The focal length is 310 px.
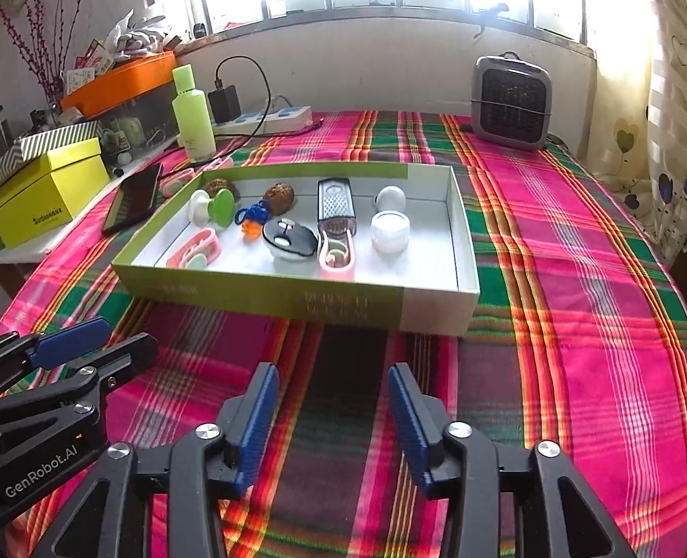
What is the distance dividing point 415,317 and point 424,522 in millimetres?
100

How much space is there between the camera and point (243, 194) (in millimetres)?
288

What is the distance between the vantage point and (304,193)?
0.28 metres

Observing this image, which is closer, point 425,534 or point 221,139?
point 425,534

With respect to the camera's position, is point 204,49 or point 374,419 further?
point 204,49

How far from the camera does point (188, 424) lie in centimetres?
13.4

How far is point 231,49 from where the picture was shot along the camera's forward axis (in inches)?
20.25

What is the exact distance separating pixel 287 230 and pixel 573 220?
26.8cm

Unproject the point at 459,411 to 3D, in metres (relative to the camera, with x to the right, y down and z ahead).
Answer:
(0.057, 0.063, 0.132)

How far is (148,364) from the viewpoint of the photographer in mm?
128

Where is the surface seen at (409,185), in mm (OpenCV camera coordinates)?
(58, -80, 255)

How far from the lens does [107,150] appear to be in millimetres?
504

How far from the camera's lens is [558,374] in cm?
13.5

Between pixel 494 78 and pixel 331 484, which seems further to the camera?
pixel 494 78

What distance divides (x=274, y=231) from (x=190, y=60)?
0.66 metres

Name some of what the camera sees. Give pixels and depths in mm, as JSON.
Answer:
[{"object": "white plastered wall", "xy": [382, 77], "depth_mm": 535}]

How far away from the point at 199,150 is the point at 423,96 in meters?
0.45

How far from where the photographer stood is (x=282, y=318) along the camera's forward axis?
0.18 metres
